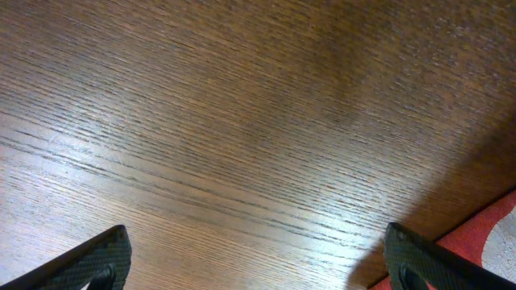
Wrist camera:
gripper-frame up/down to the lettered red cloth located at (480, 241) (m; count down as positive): 0.02
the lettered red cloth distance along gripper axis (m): 0.02
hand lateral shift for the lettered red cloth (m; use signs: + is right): 0.11
